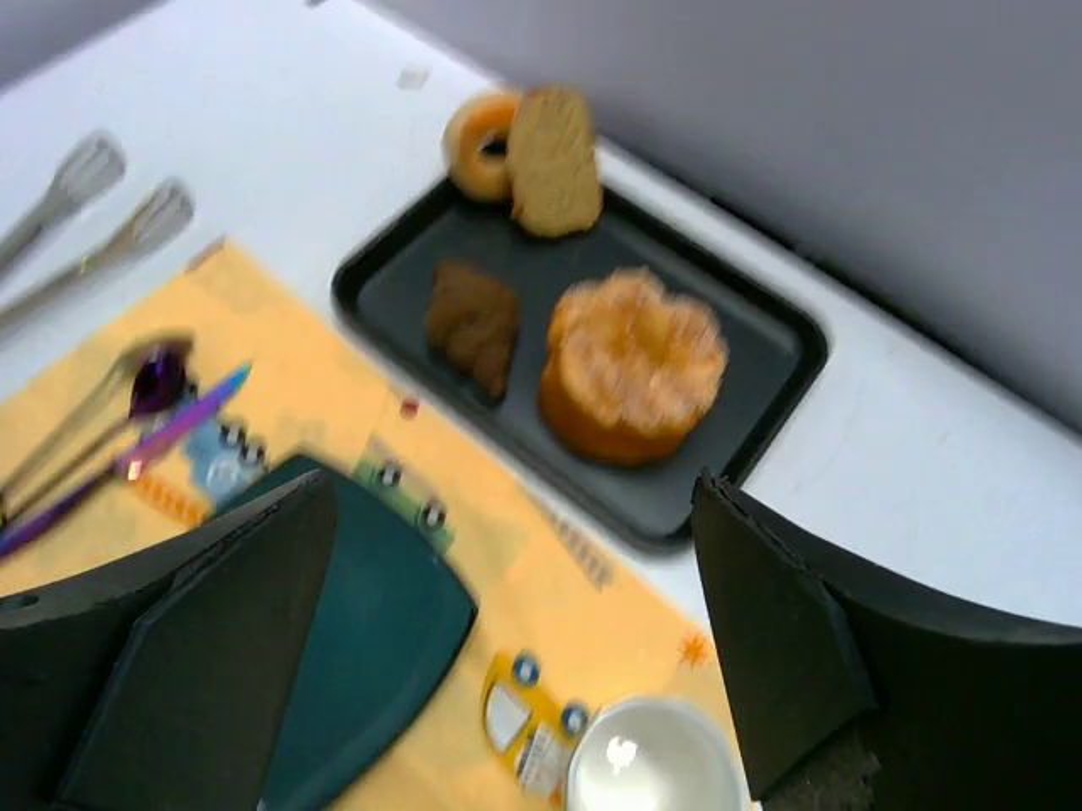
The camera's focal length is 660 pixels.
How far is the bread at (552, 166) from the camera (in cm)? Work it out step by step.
Physical size ≈ 11.2 cm
Endpoints: (544, 88), (560, 235)
Apparent size = √((560 - 544)² + (235 - 88)²) = 148 px
Depth = focal length × physical size / apparent size = 660 × 11.2 / 148 = 49.9 cm
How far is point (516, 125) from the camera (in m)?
0.51
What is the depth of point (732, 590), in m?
0.12
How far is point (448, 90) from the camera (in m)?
0.64
